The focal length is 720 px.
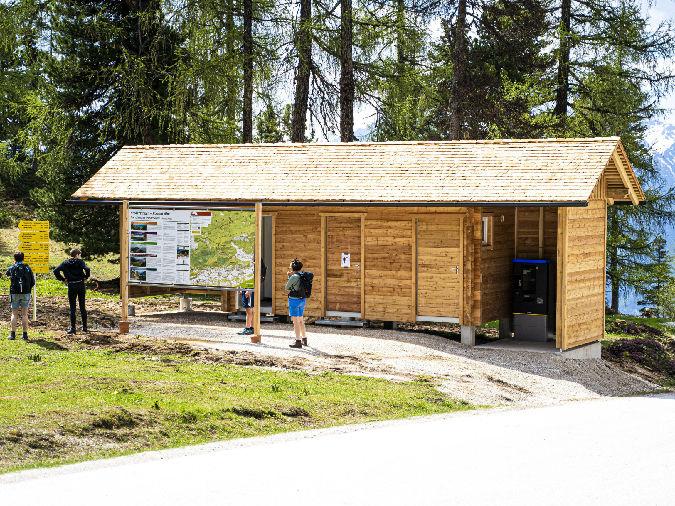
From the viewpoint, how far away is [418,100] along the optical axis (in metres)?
31.1

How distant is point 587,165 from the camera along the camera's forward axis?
49.2 ft

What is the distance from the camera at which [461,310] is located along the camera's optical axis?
1591cm

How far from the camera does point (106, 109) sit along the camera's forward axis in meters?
25.6

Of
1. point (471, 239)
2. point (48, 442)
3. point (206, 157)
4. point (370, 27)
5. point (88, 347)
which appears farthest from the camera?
point (370, 27)

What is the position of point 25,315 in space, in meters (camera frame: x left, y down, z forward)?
(5.97, 1.20, 13.84)

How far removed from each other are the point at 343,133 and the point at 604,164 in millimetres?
13436

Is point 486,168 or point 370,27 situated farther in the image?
point 370,27

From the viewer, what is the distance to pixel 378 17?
25.6m

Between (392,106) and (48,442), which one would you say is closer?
(48,442)

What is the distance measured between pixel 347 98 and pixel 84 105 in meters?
9.35

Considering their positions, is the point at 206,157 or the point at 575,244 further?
the point at 206,157

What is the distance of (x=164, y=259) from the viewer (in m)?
15.5

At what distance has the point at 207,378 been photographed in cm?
1088

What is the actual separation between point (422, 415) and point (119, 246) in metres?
15.4

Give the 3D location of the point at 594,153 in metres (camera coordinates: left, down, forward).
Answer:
(-5.51, -2.13, 15.35)

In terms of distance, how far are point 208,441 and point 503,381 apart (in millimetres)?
6341

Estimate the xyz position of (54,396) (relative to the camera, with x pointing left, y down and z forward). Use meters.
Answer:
(3.48, 1.77, 8.90)

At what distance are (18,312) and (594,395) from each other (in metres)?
10.9

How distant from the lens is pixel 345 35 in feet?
83.2

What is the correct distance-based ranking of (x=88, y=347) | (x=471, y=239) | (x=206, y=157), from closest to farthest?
(x=88, y=347) → (x=471, y=239) → (x=206, y=157)

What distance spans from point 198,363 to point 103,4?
18.7 m

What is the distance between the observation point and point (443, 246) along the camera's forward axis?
1620cm
